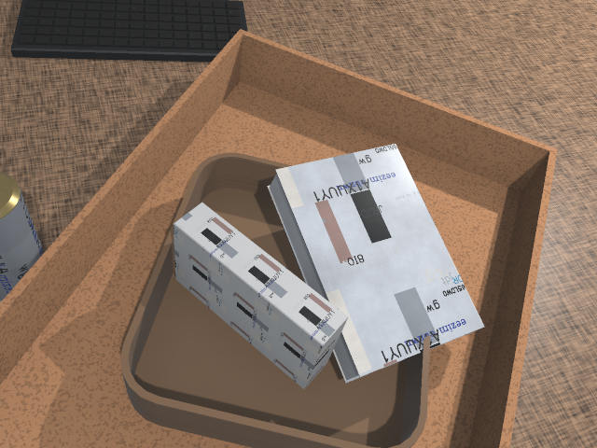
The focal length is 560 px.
**Question:** What's the extra depth of the keyboard @ column 127, row 29 beyond the box @ column 256, row 294?
**Answer:** 29.9 cm.

**Question:** Estimate the distance between the camera and the book @ column 373, row 257.
**Answer:** 51.2 cm.

**Question:** Need depth of the point at column 444, row 348 from the camera.
**Answer:** 55.1 cm.

**Question:** How far is the point at column 500, row 372 from me, looking through this camera?
**Answer:** 49.3 cm.

**Question:** Let me know whether the point at column 524, row 124 is farther from the camera than 100 cm. (yes/no)
**Answer:** No.

**Question:** Which is the far one, the point at column 419, row 317 or the point at column 384, row 10?
**Answer:** The point at column 384, row 10.

**Question:** how far between the point at column 106, row 328 and the keyboard @ column 127, row 29
**Answer:** 42.9 cm.

